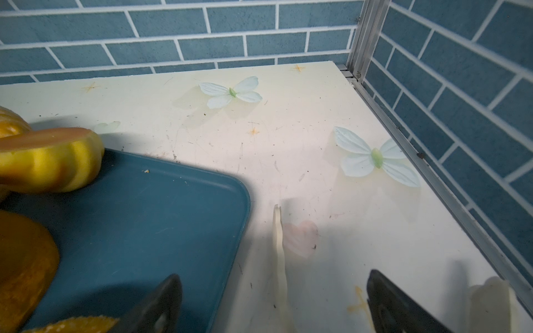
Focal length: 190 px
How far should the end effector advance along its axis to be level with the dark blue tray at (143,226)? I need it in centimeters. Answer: around 7.3 centimeters
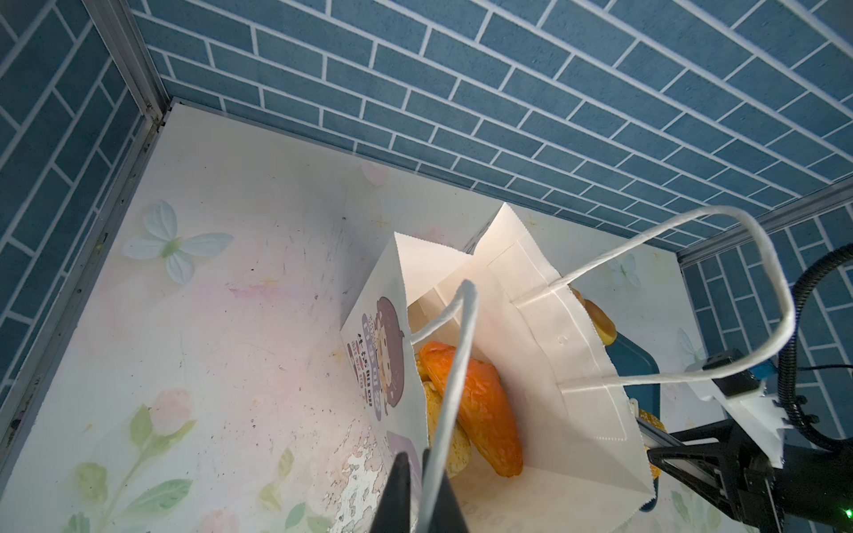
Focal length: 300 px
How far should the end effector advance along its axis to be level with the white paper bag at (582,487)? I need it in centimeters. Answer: around 7.0 centimeters
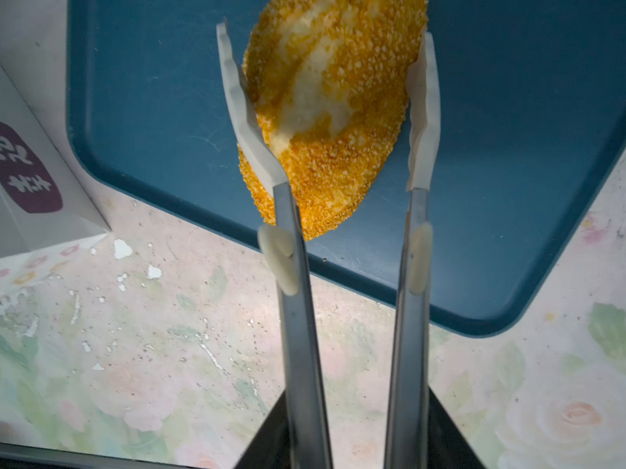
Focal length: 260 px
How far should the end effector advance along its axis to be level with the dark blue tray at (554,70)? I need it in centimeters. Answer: around 13.2 centimeters
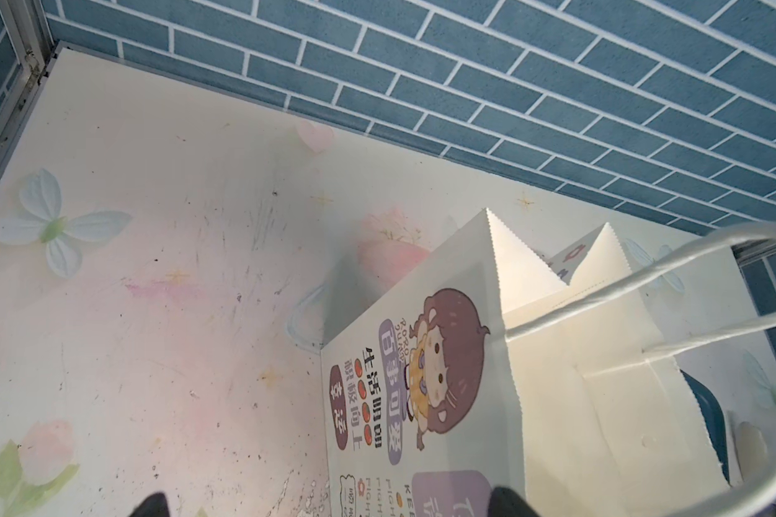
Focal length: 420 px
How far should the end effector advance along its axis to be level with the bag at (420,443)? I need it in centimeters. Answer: around 11.3 centimeters
